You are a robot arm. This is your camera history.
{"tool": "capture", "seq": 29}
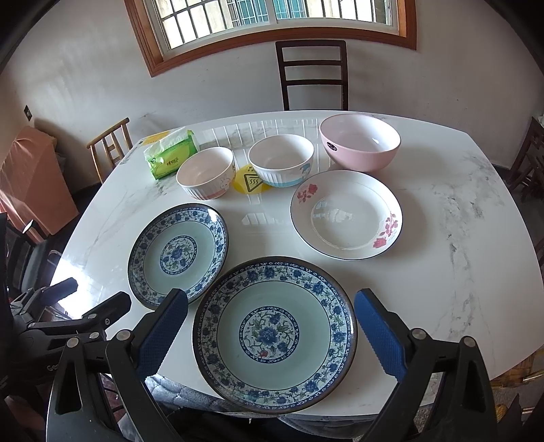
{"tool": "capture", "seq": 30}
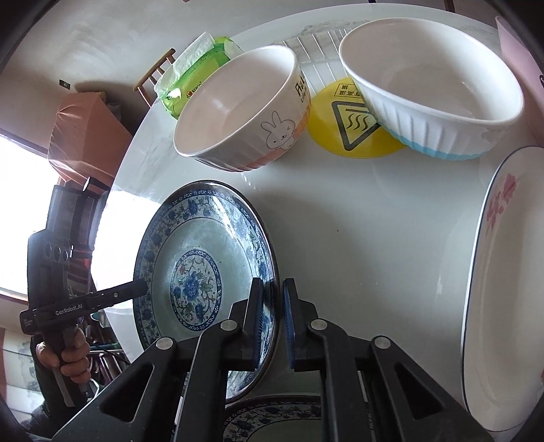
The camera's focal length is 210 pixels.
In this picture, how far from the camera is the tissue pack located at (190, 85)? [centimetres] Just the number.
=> 21.8
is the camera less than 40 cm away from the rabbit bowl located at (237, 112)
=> yes
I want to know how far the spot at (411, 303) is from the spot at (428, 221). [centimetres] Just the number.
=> 4.9
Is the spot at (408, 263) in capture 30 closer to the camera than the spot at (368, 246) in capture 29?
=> yes
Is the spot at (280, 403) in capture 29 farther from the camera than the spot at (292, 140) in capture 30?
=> yes
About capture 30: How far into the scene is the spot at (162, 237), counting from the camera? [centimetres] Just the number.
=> 20.5
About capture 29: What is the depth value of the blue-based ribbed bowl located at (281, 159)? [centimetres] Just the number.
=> 39.0
